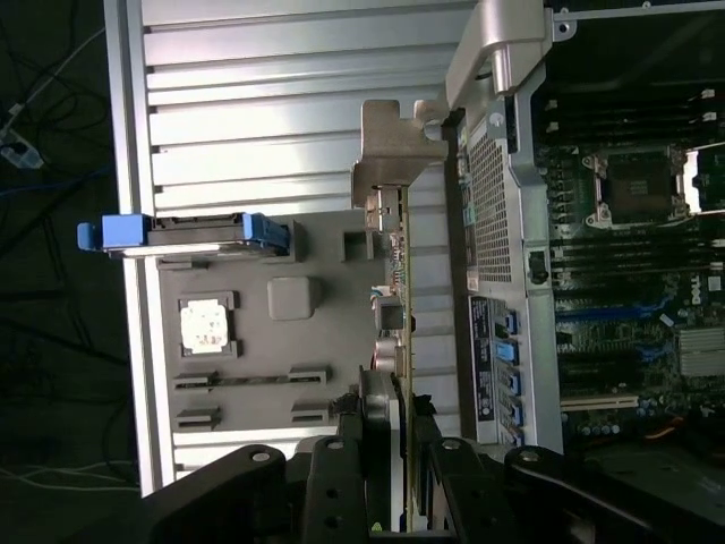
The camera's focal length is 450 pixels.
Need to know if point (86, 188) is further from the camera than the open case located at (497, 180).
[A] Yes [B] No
A
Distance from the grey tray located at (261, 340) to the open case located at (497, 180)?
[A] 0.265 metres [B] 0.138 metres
A
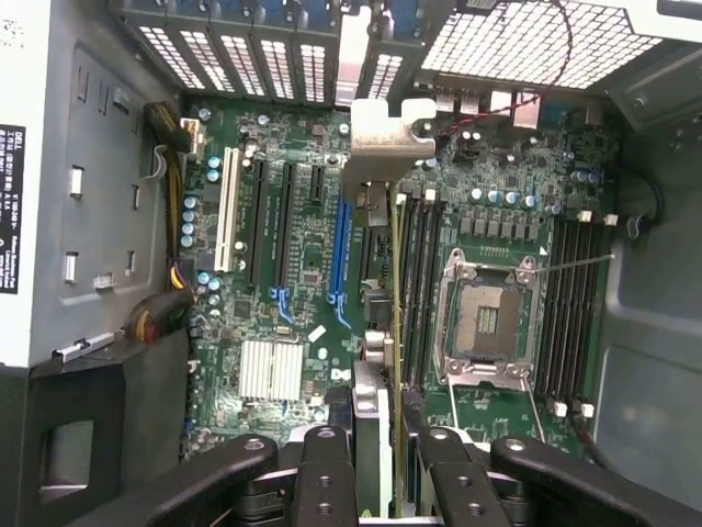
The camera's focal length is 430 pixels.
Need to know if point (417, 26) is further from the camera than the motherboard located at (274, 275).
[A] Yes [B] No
B
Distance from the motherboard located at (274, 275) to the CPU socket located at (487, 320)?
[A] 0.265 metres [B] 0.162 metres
B
